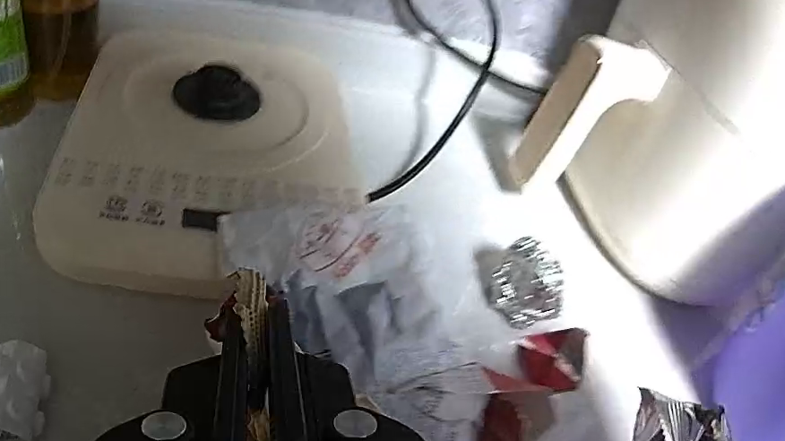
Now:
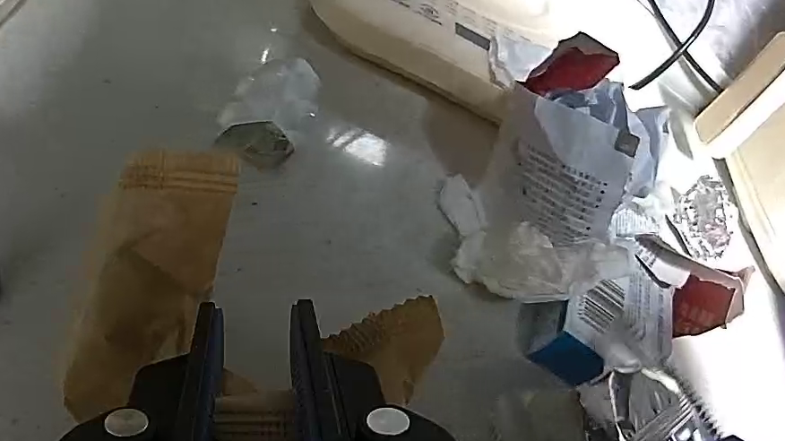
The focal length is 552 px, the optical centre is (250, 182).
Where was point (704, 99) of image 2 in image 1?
[530, 107]
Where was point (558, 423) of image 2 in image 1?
out of view
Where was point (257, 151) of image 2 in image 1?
[8, 438]
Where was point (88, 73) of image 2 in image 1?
out of view
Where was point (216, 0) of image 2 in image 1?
out of view
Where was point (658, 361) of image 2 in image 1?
out of view
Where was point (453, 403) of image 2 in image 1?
out of view
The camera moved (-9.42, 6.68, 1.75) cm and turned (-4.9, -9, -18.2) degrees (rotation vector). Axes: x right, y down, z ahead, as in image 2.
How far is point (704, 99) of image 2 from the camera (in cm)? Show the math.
Match in image 1: (530, 107)
Lens distortion: too large to triangulate
Estimated depth ≈ 38.5 cm
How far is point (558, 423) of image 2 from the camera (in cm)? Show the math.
Match in image 1: out of view, so can't triangulate
Estimated depth ≈ 16.1 cm
